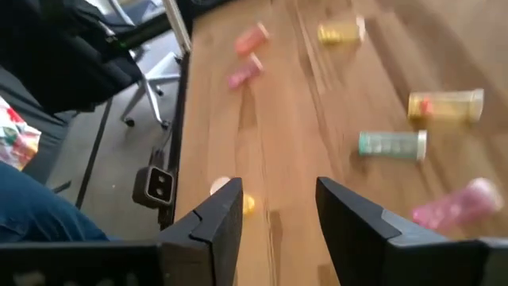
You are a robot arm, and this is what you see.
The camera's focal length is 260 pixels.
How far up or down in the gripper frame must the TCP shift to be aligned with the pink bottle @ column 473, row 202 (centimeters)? down by 7.4 cm
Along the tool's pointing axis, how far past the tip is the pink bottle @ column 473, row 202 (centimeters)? roughly 9.8 cm
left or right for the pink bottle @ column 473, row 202 right
